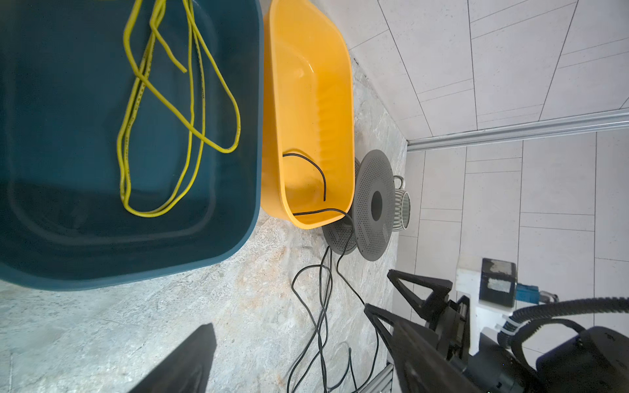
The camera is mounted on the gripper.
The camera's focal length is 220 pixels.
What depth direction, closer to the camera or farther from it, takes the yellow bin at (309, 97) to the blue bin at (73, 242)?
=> closer
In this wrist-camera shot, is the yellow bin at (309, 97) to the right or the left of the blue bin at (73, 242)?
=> right
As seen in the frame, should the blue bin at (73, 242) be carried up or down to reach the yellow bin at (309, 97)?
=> up
